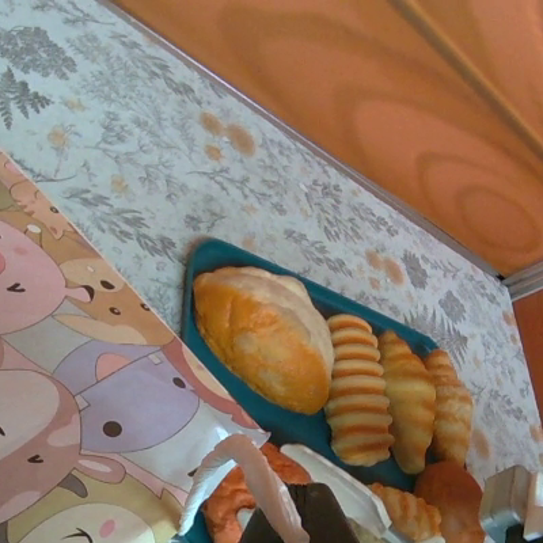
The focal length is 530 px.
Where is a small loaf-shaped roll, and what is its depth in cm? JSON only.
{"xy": [410, 390], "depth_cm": 53.3}
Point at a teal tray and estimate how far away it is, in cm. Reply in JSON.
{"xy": [287, 426], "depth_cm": 45.8}
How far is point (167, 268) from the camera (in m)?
0.445
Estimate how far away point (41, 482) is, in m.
0.146
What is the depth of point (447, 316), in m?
0.755
